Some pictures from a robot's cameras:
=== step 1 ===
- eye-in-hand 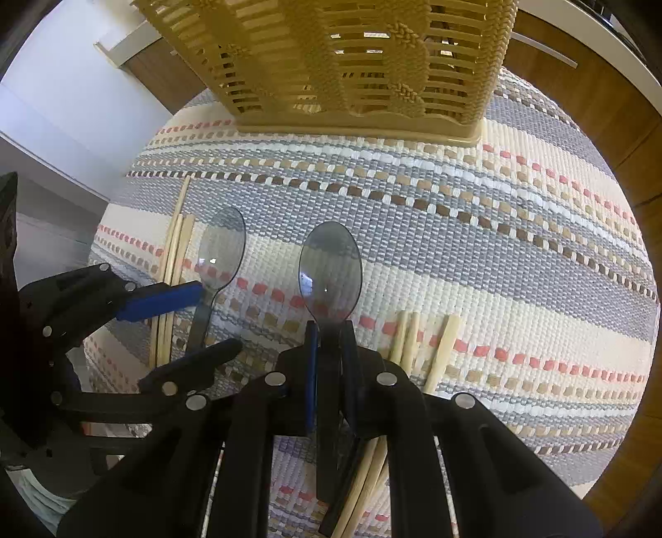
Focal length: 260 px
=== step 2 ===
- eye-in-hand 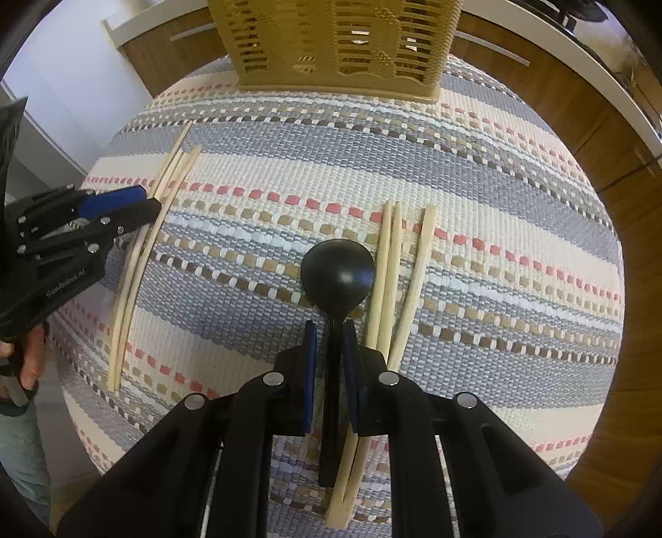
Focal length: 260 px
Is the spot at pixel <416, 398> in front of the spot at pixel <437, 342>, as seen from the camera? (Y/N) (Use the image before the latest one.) Y
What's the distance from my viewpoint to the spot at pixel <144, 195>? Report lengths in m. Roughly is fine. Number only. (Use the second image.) 0.16
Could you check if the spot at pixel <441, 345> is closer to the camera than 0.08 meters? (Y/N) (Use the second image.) N
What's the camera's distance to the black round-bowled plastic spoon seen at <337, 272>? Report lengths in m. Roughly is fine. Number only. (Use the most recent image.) 0.13
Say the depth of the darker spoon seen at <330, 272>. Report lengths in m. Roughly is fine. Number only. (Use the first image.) 0.13
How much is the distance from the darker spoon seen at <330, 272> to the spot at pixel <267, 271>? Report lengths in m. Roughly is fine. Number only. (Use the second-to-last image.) 0.04
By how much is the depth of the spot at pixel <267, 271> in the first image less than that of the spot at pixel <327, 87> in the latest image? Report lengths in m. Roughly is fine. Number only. 0.04
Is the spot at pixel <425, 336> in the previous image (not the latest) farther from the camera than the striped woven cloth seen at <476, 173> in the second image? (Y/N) N
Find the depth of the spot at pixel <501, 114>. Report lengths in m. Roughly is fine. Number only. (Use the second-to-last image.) 0.12
